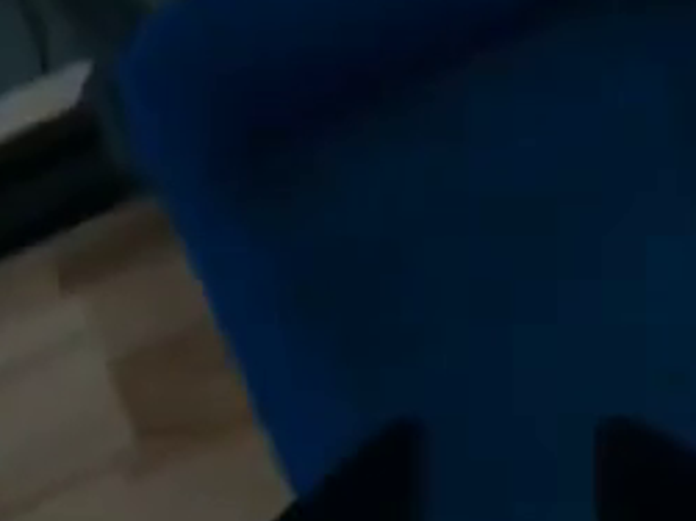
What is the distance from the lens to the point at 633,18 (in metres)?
0.23

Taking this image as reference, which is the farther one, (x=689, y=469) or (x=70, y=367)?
(x=70, y=367)

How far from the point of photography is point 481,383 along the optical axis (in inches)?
8.21

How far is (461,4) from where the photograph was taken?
21.3 cm

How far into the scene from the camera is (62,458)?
21.8 centimetres

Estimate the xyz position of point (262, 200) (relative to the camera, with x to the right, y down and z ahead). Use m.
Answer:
(-0.021, -0.015, 0.227)

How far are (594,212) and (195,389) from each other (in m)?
0.11

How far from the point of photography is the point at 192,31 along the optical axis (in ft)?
0.61

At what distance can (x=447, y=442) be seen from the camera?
0.678 feet

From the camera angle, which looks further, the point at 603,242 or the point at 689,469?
the point at 603,242

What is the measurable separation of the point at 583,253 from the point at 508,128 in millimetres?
36

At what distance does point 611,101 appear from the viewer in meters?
0.22

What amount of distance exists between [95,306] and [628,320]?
0.13 m

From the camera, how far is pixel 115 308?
0.23m

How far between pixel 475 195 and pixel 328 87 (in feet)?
0.14

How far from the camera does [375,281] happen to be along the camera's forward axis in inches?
8.57

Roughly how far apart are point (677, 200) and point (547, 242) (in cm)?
3.4

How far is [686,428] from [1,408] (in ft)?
0.53

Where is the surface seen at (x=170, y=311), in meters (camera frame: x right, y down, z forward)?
(-0.043, 0.013, 0.224)

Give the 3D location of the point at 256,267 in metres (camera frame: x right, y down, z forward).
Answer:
(-0.022, 0.002, 0.222)

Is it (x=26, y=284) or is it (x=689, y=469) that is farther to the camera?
(x=26, y=284)
